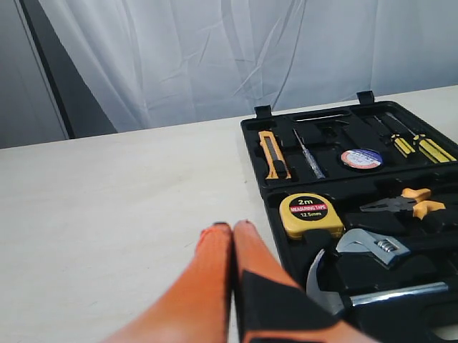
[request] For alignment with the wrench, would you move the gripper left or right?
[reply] Right.
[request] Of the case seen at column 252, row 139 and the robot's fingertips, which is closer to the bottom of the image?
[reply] The robot's fingertips.
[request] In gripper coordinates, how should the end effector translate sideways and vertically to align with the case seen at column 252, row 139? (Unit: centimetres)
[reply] Right 3.8 centimeters and down 10.0 centimeters.
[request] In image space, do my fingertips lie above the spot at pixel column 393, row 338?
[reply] Yes.
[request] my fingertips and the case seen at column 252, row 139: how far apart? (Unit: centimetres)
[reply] 44.4 centimeters.
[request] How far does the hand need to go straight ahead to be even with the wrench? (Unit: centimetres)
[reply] 18.6 centimeters.
